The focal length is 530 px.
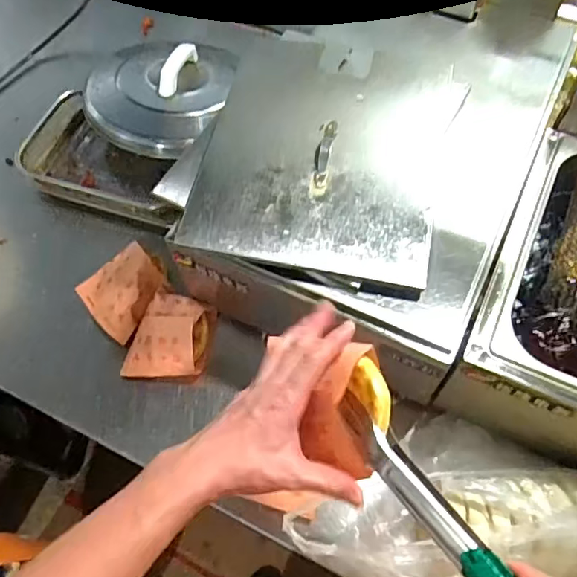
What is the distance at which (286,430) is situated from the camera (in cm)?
43.2

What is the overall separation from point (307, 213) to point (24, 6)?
0.989 metres

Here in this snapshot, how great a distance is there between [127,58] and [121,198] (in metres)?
0.253

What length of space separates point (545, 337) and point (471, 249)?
14.9 centimetres

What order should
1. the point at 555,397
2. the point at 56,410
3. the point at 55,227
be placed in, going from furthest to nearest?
the point at 55,227, the point at 56,410, the point at 555,397

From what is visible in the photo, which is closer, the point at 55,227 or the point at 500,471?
the point at 500,471

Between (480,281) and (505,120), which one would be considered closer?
(480,281)

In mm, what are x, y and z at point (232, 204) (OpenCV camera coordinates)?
(-61, -91, 573)

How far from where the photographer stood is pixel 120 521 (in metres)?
0.373

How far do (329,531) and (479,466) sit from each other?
0.625 ft

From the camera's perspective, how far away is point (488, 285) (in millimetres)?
566

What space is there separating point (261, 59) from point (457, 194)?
0.939 feet

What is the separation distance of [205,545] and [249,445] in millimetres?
1080

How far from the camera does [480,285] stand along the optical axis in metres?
0.567

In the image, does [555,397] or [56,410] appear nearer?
[555,397]

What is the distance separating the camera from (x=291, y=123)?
61.1 centimetres

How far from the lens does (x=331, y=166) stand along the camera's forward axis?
1.924 feet

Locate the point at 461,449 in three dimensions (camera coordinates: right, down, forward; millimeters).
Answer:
(208, 194, 638)

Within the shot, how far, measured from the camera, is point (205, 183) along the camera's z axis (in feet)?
1.911

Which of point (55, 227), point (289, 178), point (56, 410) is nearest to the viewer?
point (289, 178)

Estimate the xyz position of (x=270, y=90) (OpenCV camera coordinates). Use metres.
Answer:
(-0.022, -0.235, 0.629)

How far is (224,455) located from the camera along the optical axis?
40.9 centimetres

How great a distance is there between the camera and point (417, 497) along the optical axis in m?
0.404
